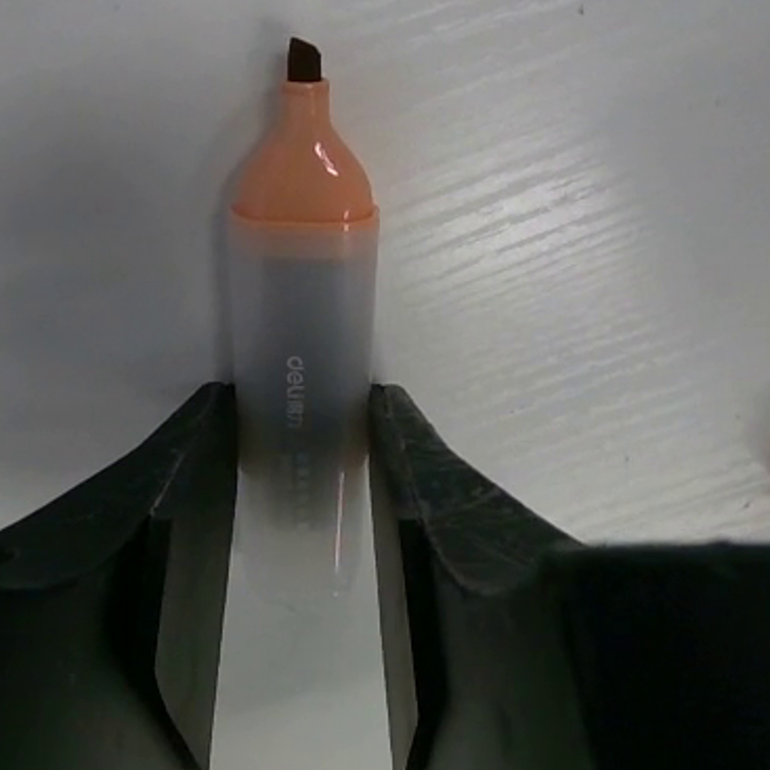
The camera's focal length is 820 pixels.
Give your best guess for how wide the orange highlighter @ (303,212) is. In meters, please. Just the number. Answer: 0.023
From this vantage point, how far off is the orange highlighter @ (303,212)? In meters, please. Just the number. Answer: 0.123
